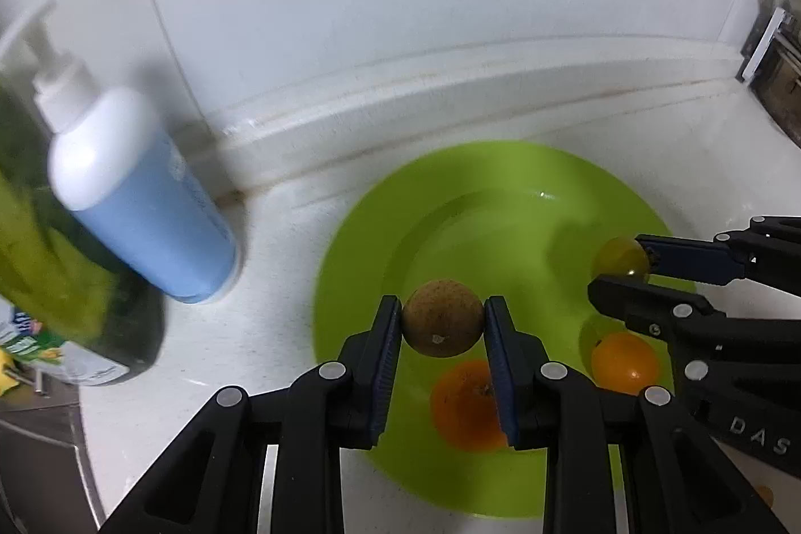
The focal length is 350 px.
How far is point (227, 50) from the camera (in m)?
0.15
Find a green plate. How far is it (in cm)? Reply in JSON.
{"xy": [513, 219], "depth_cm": 21.3}
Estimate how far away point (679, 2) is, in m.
0.25
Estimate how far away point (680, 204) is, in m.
0.24
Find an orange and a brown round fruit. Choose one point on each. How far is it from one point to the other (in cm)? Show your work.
Orange: pixel (463, 403), depth ≈ 12.2 cm
Brown round fruit: pixel (441, 317), depth ≈ 10.6 cm
Offset in the image plane ≈ 4.3 cm
Depth offset = 12.2 - 10.6 = 1.6 cm
Distance = √(offset in the image plane² + depth offset²) = √(4.3² + 1.6²) = 4.6 cm
